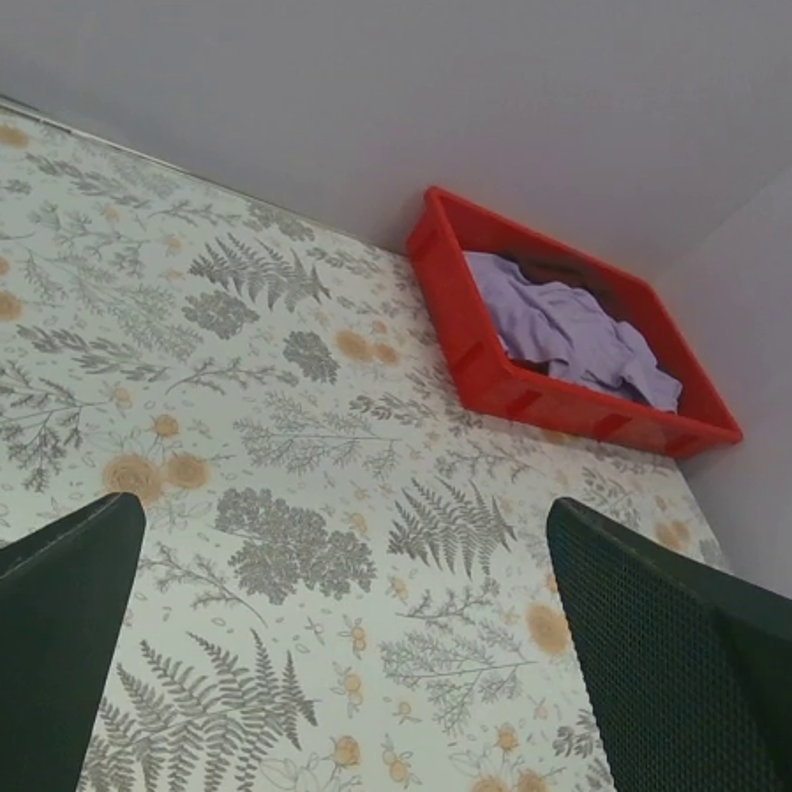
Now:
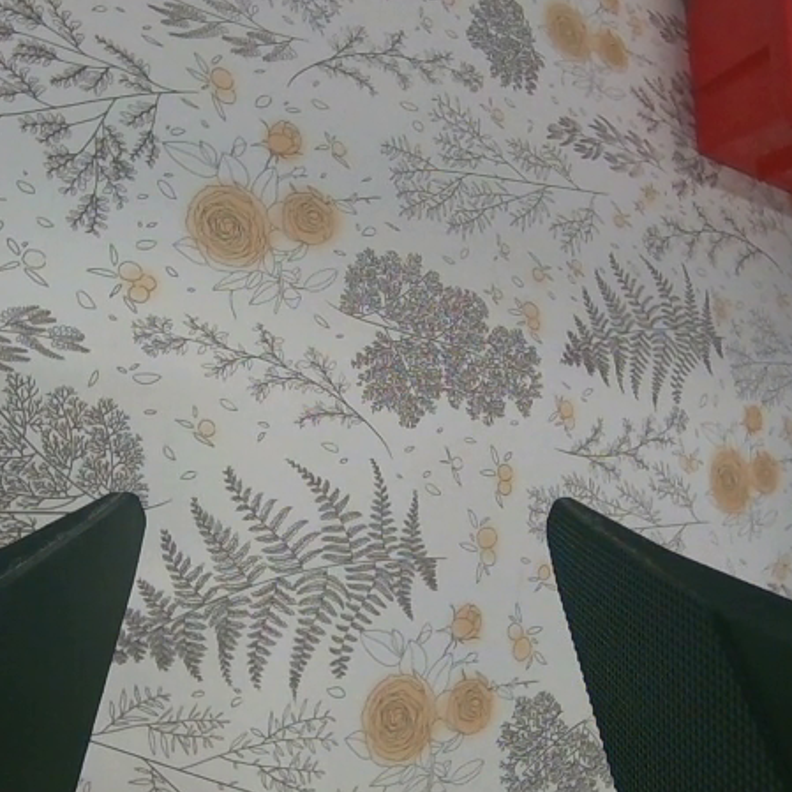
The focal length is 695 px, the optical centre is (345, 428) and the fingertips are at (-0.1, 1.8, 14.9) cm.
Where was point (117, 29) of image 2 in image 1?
[52, 372]
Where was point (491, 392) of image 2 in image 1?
[337, 576]
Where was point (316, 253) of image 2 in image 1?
[195, 493]
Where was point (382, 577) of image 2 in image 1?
[271, 717]
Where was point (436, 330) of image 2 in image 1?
[288, 537]
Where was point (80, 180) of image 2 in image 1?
[30, 460]
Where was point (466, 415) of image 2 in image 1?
[320, 593]
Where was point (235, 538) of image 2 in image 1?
[152, 692]
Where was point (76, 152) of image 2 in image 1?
[27, 444]
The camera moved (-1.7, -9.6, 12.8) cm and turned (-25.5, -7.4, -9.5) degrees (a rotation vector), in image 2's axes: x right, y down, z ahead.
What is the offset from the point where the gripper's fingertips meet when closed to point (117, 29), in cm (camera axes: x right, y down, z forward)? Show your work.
Match in image 1: (52, 372)
Lens distortion: small
Corrected for the turn = (52, 372) rotated by (25.5, 7.4, 9.5) degrees = (158, -12)
Shift in x = 158 − 117 = 41 px
Pixels from centre = 158 − 345 = -187 px
Depth = (focal length × move right − pixels from centre × move ahead) / shift = (695 × (-1.7) − (-187) × 12.8) / 41 = (-1181.5 − (-2393.6)) / 41 = 1212.1 / 41 = 29.6 cm
Right of the camera ≈ -9.9 cm
Down from the camera ≈ -17.3 cm
From the fingertips = (right, down, depth) − fingertips = (-9.9, -17.3, 29.6) − (-0.1, 1.8, 14.9) = (-9.8, -19.1, 14.7) cm
Is that point where the fingertips would close? no
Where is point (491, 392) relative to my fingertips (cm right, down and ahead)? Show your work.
Match in image 1: (337, 576)
Lens distortion: small
Corrected for the turn = (337, 576) rotated by (25.5, 7.4, 9.5) degrees = (430, 267)
Shift in y = 267 − 392 = -125 px
Pixels from centre = 267 − 428 = -161 px
Depth = (focal length × move down − pixels from centre × move ahead) / shift = (695 × (-9.6) − (-161) × 12.8) / (-125) = (-6672 − (-2060.8)) / (-125) = -4611.2 / (-125) = 36.9 cm
Right of the camera = (x − centre x) × depth / focal length = (491 − 345) × 36.9 / 695 = 7.8 cm
Down from the camera = (y − centre y) × depth / focal length = (392 − 428) × 36.9 / 695 = -1.9 cm
From the fingertips = (right, down, depth) − fingertips = (7.8, -1.9, 36.9) − (-0.1, 1.8, 14.9) = (7.9, -3.7, 22.0) cm
Is that point where the fingertips would close? no
